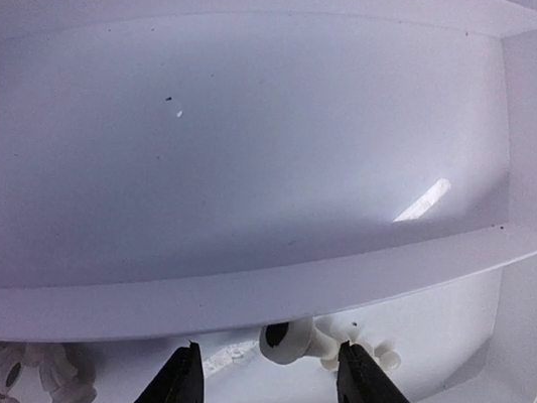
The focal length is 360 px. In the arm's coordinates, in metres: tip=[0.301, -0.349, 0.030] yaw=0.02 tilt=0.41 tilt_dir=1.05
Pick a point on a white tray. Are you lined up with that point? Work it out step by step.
White tray: pixel (244, 291)
Going straight down, the gripper lands at: (259, 338)
Gap right in the picture ≈ -0.006 m
Gap up in the picture ≈ 0.022 m
Picture right, in the arm's axes = (cos(yaw), sin(yaw)) = (cos(0.02), sin(0.02)) = (1.000, 0.020)
Picture up, in the arm's axes = (-sin(yaw), cos(yaw)) = (-0.020, 1.000)
Move = gap right * picture right + gap up * picture up = -0.006 * (1.000, 0.020) + 0.022 * (-0.020, 1.000) = (-0.006, 0.022) m
Target = tip + move = (0.301, -0.349) + (-0.006, 0.022) = (0.295, -0.327) m
Length of the move = sqrt((-0.006)^2 + 0.022^2) = 0.023 m
Lined up (within 0.02 m)? 0.023 >= 0.02, so no
